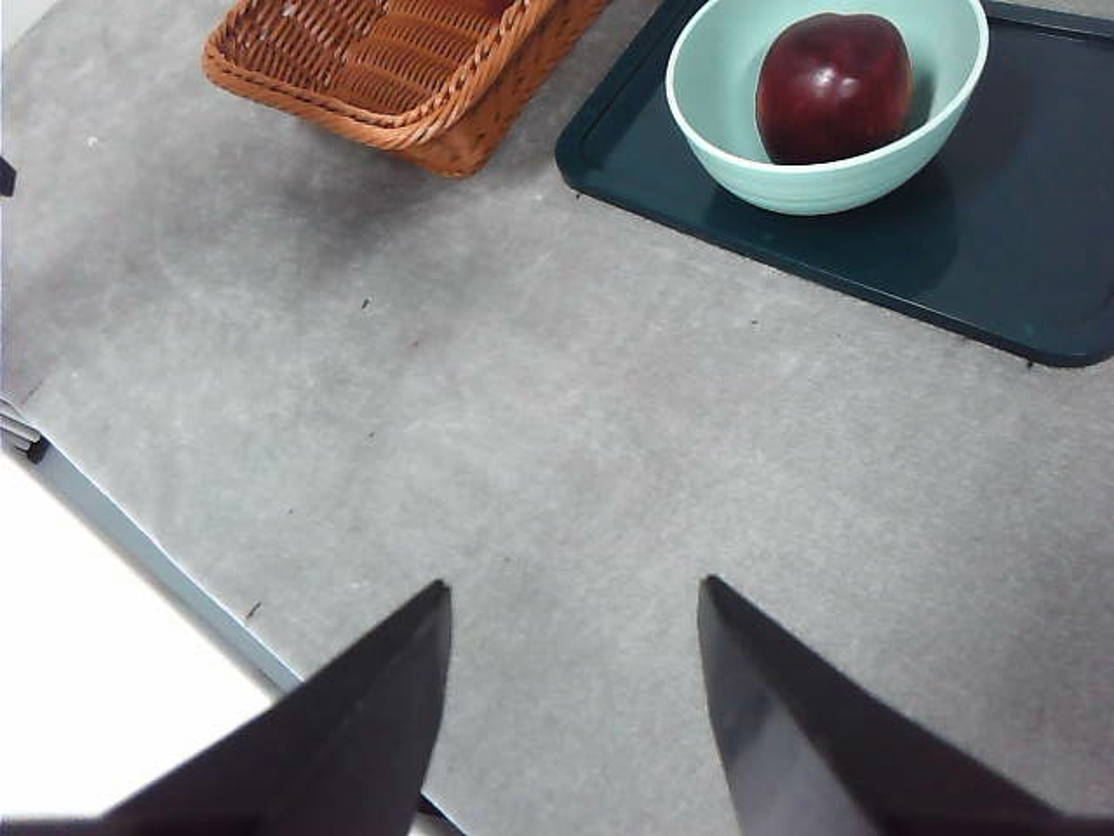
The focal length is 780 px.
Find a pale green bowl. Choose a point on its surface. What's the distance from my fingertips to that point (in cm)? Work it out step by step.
Where the fingertips would meet: pixel (577, 604), depth: about 12.3 cm
Pale green bowl: pixel (721, 47), depth: about 35.0 cm
Ahead = object depth - fingertip depth = 35.0 - 12.3 = 22.7 cm
Right of the fingertips: about 6.6 cm
Down from the fingertips: about -19.3 cm
Straight-line distance = sqrt(ahead^2 + right^2 + down^2) = sqrt(22.7^2 + 6.6^2 + (-19.3)^2) = 30.5 cm
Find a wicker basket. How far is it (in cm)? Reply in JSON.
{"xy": [420, 79], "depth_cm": 45.5}
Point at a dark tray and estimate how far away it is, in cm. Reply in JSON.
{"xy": [993, 248], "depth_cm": 31.3}
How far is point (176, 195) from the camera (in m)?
0.494
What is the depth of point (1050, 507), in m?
0.269
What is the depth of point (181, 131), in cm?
52.3
